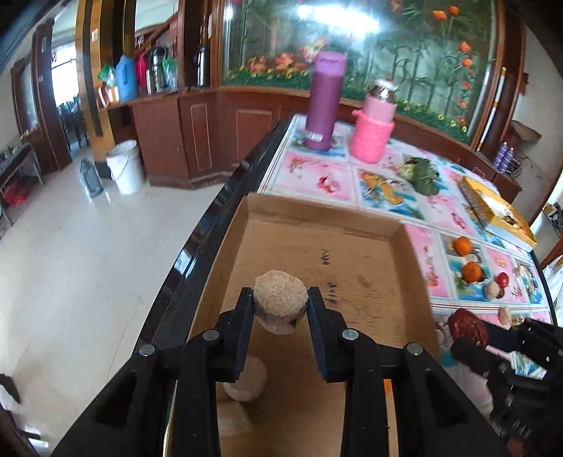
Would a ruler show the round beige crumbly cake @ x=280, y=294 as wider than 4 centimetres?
no

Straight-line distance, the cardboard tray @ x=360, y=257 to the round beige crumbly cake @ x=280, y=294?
16.8 centimetres

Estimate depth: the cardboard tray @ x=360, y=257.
24.6 centimetres

